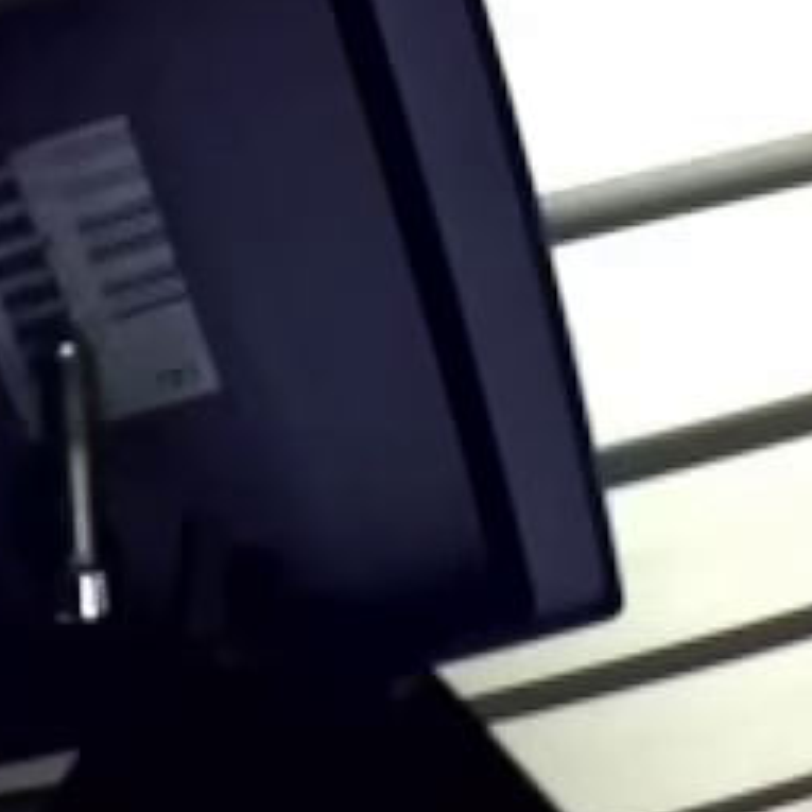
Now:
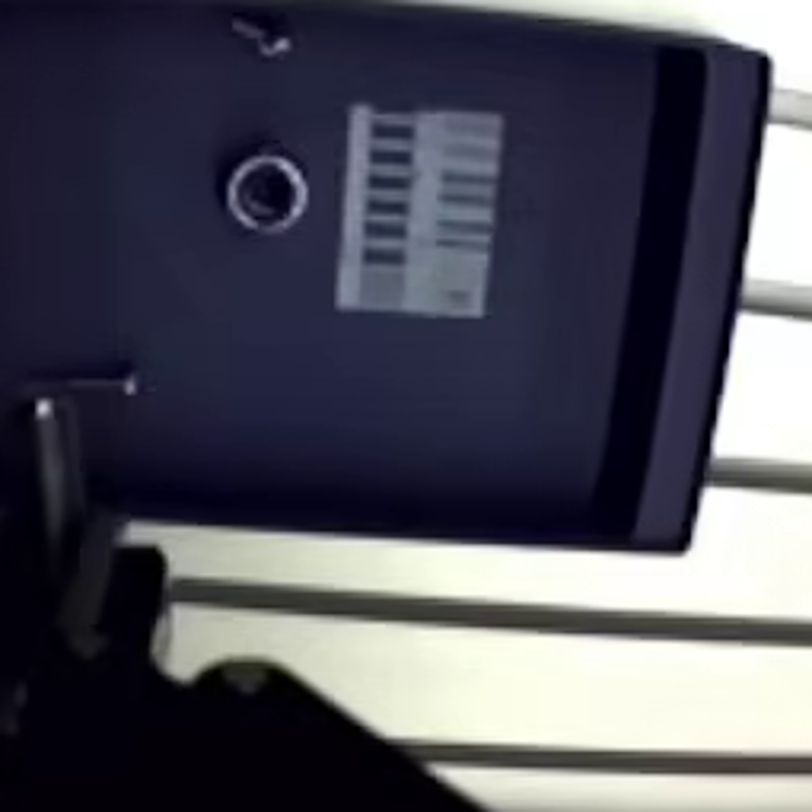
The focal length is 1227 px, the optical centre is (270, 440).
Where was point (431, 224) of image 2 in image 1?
[97, 295]
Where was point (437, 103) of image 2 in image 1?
[30, 135]
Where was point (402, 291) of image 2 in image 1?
[100, 394]
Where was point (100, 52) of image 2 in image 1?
out of view
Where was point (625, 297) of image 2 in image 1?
[412, 284]
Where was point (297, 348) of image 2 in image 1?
[12, 509]
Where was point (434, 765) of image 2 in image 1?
out of view
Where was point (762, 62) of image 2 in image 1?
out of view
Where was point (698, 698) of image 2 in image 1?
[751, 727]
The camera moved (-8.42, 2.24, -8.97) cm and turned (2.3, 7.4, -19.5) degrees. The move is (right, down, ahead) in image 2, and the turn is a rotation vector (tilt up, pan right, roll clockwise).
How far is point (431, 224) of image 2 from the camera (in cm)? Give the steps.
Match in image 1: (97, 295)
Lens distortion: small
Corrected for the turn = (97, 295) rotated by (-2.3, -7.4, 19.5) degrees = (-12, 264)
Shift in x = -12 - 431 = -443 px
Pixels from centre = -12 - 270 = -282 px
Depth = (focal length · move right - pixels from centre · move ahead) / shift = (1227 · (-8.42) - (-282) · (-8.97)) / (-443) = (-10331.34 - 2529.54) / (-443) = -12860.88 / (-443) = 29.0 cm
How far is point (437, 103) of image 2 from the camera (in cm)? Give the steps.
Match in image 1: (30, 135)
Lens distortion: too large to triangulate
Depth by eye ≈ 27.6 cm
